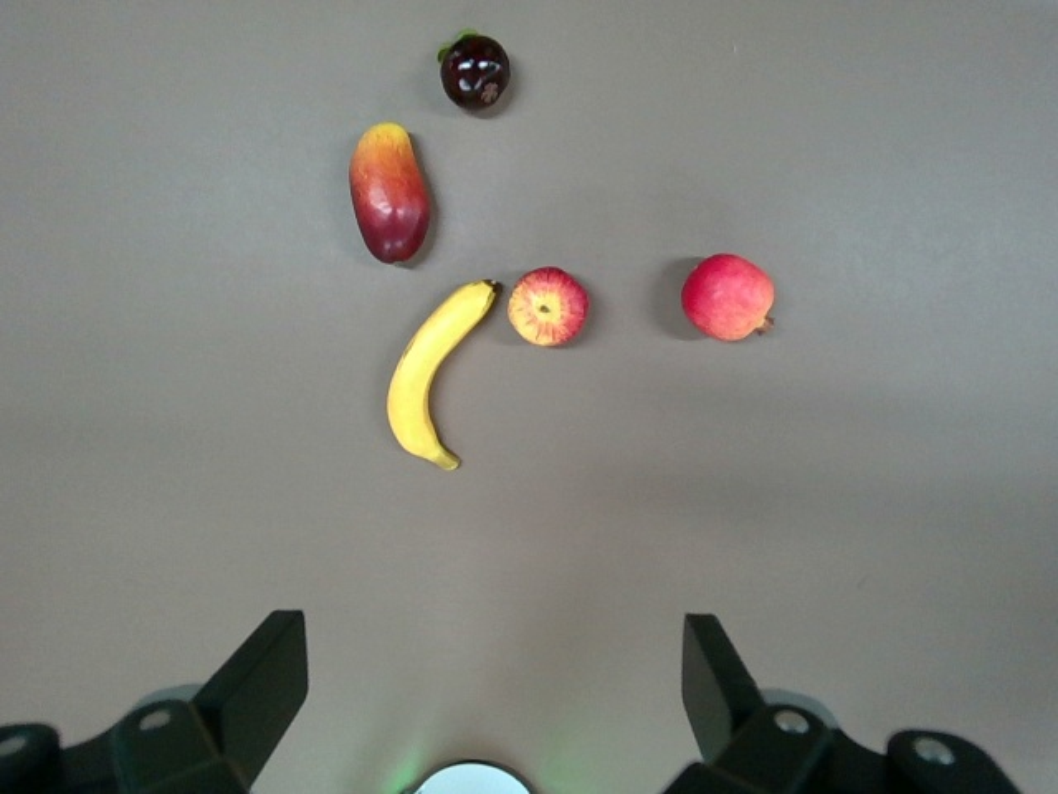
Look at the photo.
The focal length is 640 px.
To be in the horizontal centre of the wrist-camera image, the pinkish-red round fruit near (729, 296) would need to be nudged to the left.
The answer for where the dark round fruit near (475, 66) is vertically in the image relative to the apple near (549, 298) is up.
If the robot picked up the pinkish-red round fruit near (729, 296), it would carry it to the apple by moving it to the left in the frame.
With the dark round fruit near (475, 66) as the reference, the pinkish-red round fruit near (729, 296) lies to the right in the picture.
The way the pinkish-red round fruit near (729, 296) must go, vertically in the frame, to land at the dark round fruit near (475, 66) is up.
